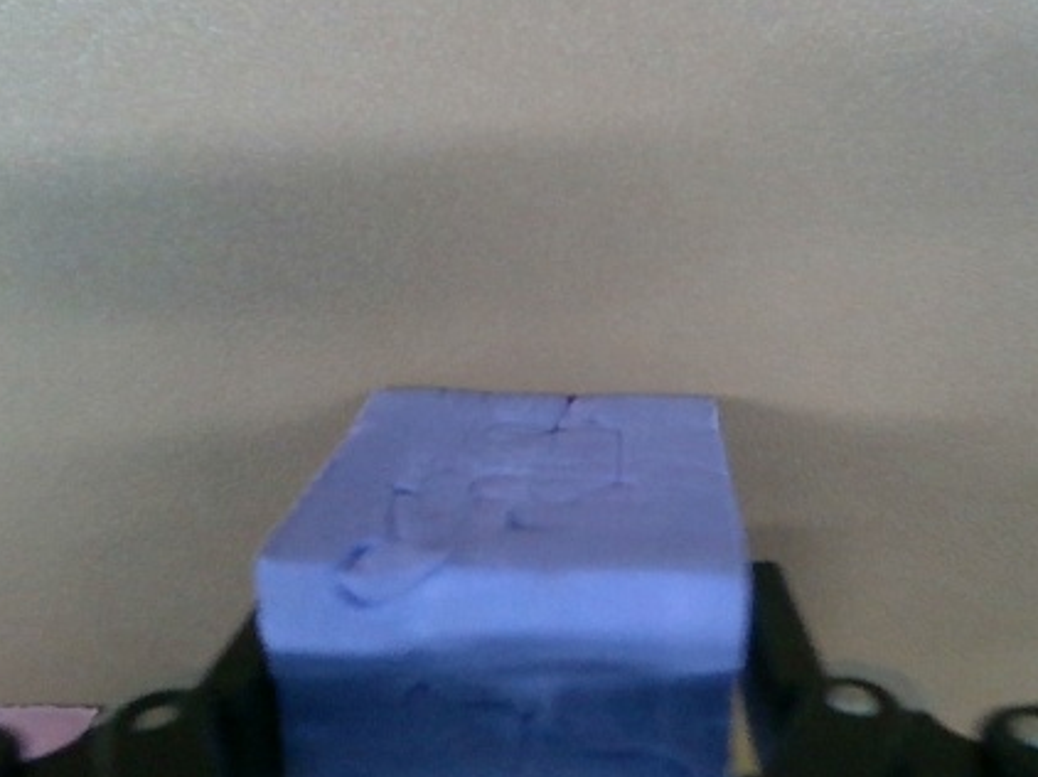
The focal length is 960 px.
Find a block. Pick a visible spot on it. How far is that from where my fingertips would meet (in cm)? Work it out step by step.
Where the fingertips would meet: pixel (533, 596), depth ≈ 16.4 cm
Block: pixel (505, 583), depth ≈ 11.6 cm
Forward = object depth − fingertip depth = 11.6 − 16.4 = -4.8 cm
Right of the fingertips ≈ 0.0 cm
Down from the fingertips ≈ -1.9 cm
Distance = √(forward² + right² + down²) = √((-4.8)² + 0.0² + (-1.9)²) = 5.2 cm
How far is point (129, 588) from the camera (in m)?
0.188
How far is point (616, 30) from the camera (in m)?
0.157
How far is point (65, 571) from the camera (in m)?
0.188
